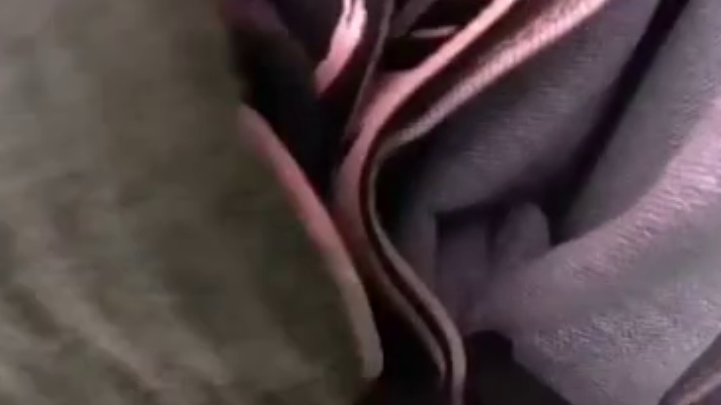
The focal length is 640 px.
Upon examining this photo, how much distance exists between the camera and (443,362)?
0.086 m

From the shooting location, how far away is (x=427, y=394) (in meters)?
0.078

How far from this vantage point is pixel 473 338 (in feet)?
0.320

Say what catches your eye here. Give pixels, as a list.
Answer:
- olive garment [10, 242]

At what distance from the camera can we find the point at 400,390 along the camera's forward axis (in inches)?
3.08

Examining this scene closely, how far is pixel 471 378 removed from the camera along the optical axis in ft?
0.276
